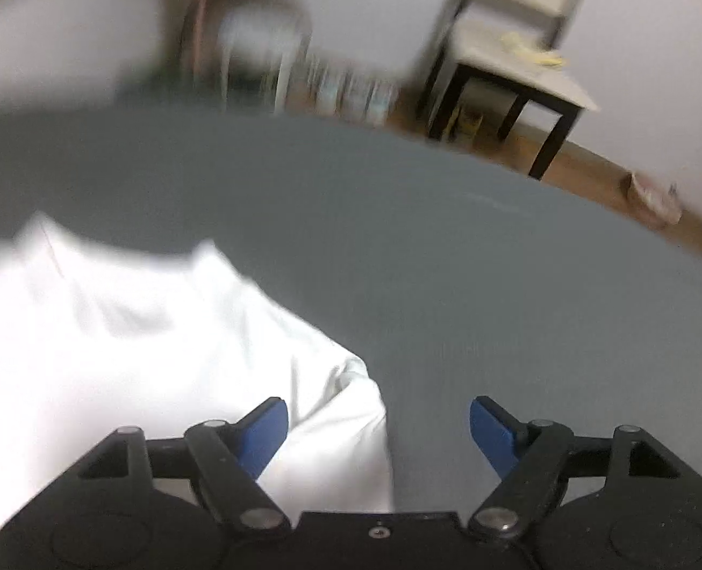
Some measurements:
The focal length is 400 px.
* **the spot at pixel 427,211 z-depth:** 338 millimetres
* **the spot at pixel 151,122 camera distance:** 341 millimetres
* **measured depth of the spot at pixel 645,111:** 1313 millimetres
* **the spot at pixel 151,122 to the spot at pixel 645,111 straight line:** 1896 millimetres
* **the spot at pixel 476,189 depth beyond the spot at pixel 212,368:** 155 millimetres
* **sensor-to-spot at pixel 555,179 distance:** 1488 millimetres
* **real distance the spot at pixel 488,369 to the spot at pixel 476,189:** 195 millimetres
